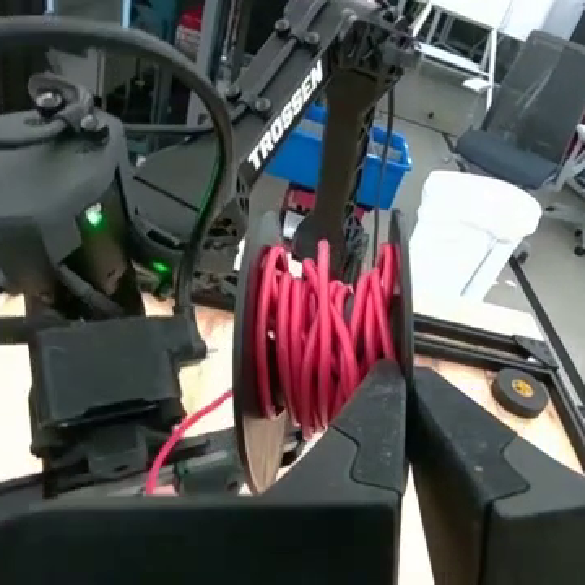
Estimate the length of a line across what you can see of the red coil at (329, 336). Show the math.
Real span ≈ 2.9 cm
Edges: (255, 334), (391, 339)
Span in the image = √((391 − 255)² + (339 − 334)²) = 136 px
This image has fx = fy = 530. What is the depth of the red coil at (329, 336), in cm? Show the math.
Depth = focal length × real span ÷ span in the image = 530 × 2.9 ÷ 136 = 11.3 cm
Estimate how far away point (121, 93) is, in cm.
243.4
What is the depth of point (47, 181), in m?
0.196
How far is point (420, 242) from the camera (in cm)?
196.6
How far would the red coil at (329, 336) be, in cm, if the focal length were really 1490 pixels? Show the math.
Depth = focal length × real span ÷ span in the image = 1490 × 2.9 ÷ 136 = 31.8 cm
